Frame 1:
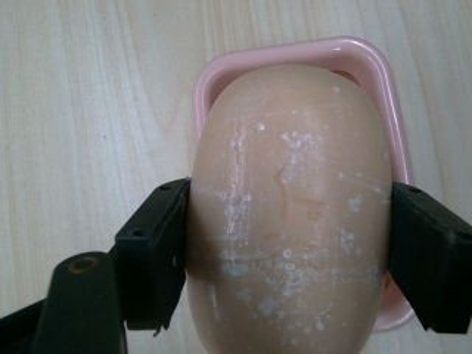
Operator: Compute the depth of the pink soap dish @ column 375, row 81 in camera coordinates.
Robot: Approximately 0.132m.
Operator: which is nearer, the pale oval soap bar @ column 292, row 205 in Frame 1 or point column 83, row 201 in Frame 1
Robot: The pale oval soap bar @ column 292, row 205 in Frame 1.
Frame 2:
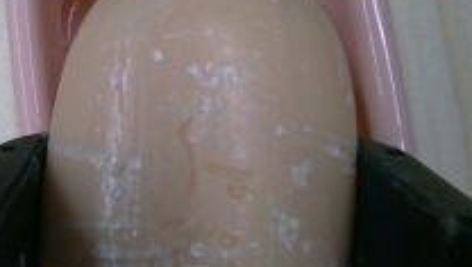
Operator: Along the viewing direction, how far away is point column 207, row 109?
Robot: Approximately 0.077m.
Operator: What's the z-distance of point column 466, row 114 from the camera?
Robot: Approximately 0.153m.
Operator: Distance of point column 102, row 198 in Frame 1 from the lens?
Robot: Approximately 0.173m.
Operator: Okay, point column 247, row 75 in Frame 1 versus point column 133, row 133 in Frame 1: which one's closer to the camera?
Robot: Point column 247, row 75 in Frame 1.
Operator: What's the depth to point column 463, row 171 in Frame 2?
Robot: Approximately 0.152m.
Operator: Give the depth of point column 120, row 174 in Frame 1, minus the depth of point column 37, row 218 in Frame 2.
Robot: 0.093m.
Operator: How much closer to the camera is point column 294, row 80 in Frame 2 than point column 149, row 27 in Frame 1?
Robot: 0.095m.
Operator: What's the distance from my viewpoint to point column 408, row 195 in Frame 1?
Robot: Approximately 0.081m.
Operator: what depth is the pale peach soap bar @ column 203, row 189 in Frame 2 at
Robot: Approximately 0.075m.
